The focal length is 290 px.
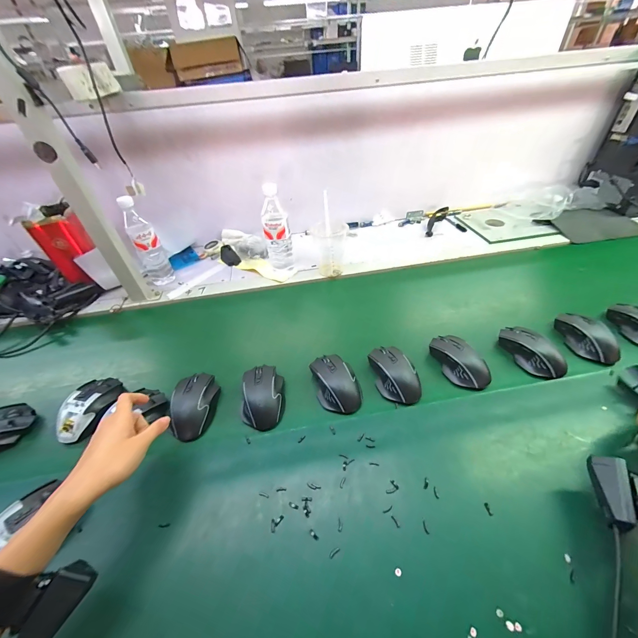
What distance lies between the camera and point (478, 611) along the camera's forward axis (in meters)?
0.29

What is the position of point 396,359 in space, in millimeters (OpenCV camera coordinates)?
(137, 72, 506)

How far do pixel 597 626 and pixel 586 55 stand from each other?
121.5cm

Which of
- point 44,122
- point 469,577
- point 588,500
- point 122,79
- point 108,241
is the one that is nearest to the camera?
point 469,577

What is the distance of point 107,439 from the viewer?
33.8 cm

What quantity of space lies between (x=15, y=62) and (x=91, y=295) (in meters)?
0.48

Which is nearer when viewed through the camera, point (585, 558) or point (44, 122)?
point (585, 558)

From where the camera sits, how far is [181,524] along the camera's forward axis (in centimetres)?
37.3

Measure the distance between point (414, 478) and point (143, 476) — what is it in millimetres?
383

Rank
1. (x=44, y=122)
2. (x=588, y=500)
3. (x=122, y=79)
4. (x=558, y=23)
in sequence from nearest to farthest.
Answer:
(x=588, y=500), (x=44, y=122), (x=122, y=79), (x=558, y=23)

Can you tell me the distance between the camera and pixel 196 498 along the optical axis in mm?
392

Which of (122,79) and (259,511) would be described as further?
(122,79)

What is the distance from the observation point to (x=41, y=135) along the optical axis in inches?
19.69

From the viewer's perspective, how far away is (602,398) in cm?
45.7

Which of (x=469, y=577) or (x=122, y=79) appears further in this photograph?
(x=122, y=79)

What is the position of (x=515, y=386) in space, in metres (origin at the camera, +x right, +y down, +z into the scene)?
(0.334, 0.115, 0.490)

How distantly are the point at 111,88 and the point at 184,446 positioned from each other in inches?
29.46

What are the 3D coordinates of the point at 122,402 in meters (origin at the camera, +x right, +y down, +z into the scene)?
(-0.263, 0.112, 0.386)

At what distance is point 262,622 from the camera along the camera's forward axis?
299 millimetres

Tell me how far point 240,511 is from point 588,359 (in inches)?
25.15

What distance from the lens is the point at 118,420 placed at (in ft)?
1.18

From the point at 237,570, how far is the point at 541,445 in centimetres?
43.6

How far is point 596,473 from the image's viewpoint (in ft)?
1.09
